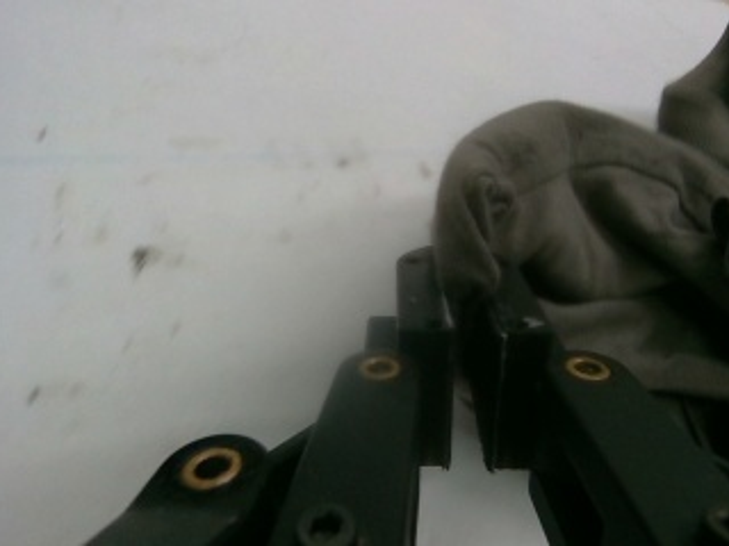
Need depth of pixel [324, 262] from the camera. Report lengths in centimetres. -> 15.4
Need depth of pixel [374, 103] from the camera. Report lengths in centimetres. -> 21.0
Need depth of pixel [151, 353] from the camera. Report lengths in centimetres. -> 12.6
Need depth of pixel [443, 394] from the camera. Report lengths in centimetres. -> 8.1
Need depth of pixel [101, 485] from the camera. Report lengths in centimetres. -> 10.7
